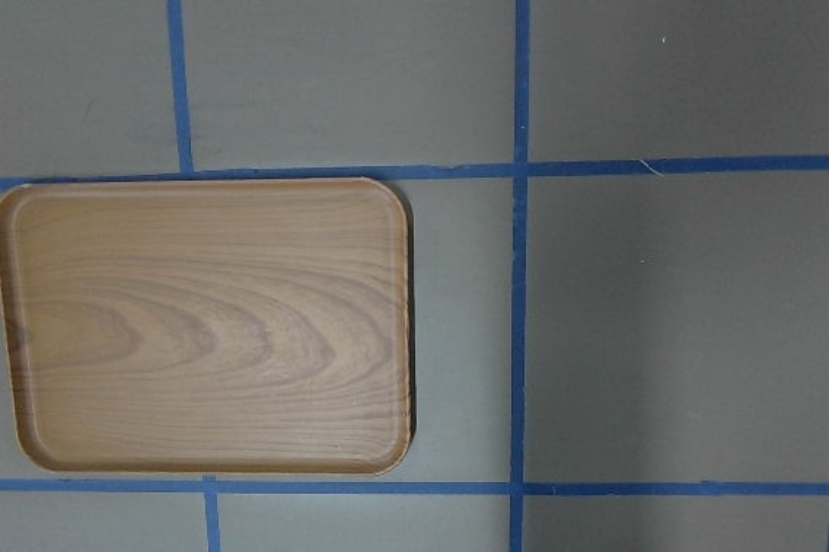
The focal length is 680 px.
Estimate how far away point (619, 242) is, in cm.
48.6
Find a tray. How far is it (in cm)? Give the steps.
Location: (201, 326)
Edge pixels: (6, 331), (408, 325)
Apparent size = √((408 − 6)² + (331 − 325)²) = 402 px
True size ≈ 31.2 cm
Depth = focal length × true size / apparent size = 680 × 31.2 / 402 = 52.8 cm
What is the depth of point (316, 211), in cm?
49.4
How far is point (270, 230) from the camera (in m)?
0.499
